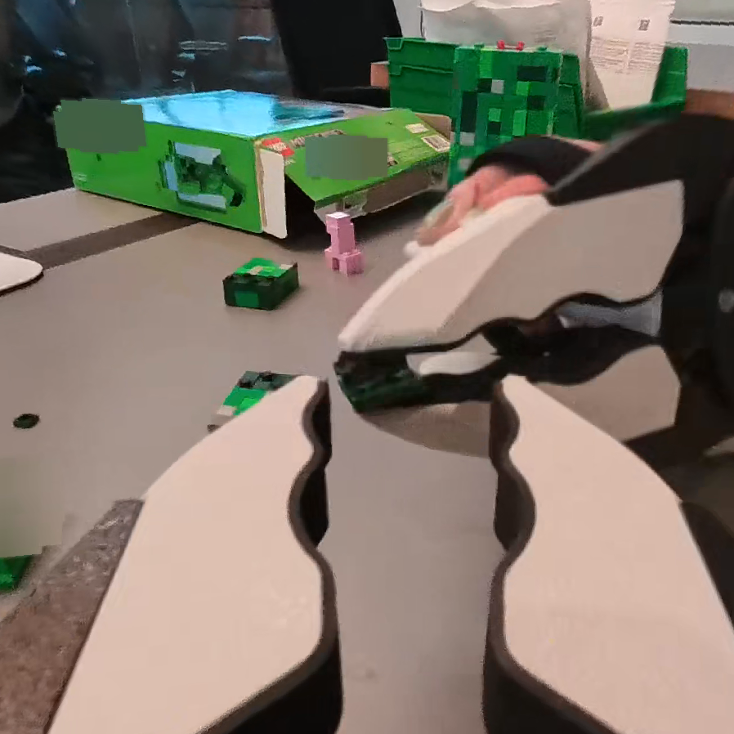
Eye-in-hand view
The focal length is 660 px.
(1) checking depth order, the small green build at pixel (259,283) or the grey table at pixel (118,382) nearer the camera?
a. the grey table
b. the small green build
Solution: a
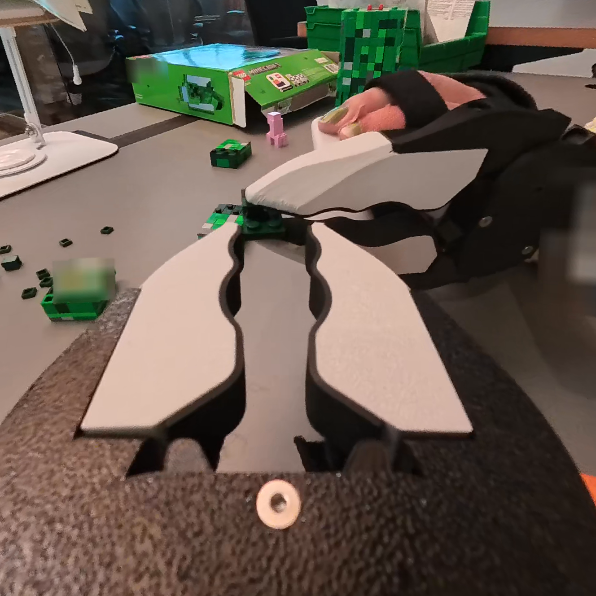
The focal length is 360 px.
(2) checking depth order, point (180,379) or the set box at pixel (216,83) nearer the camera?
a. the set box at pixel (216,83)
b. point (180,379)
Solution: b
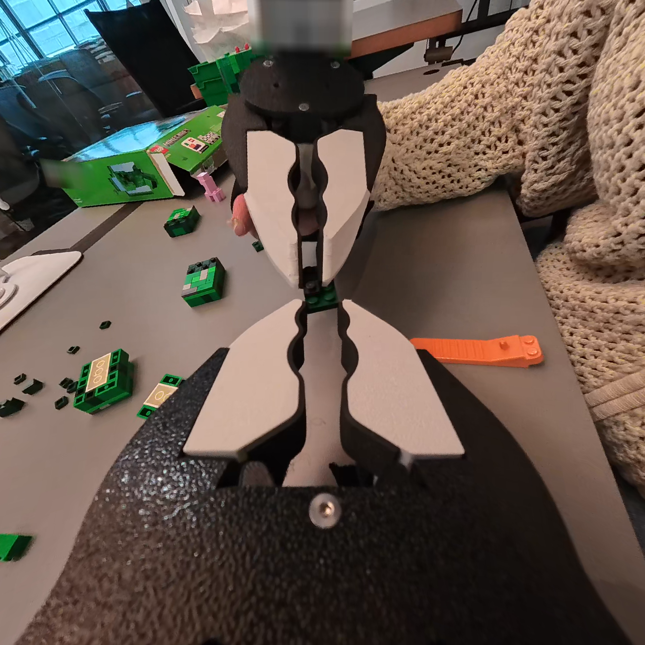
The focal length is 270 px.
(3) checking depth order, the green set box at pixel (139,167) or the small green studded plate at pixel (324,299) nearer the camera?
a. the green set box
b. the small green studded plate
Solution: b
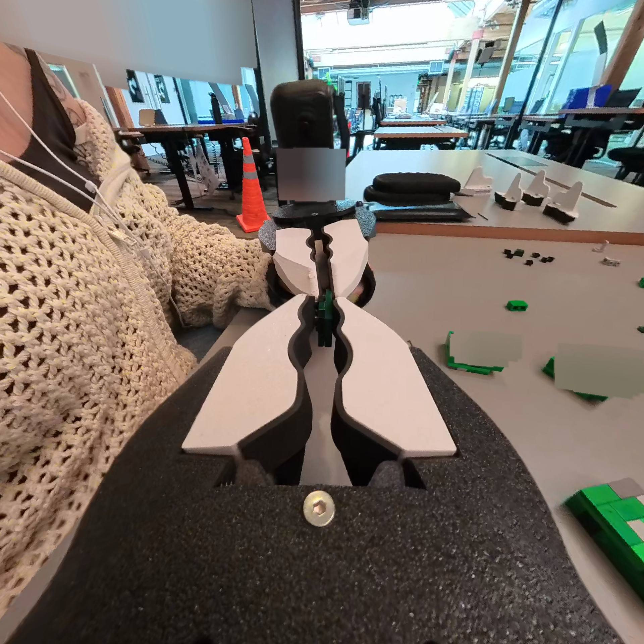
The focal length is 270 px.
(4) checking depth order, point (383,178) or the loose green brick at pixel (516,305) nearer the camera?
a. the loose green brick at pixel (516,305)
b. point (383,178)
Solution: a
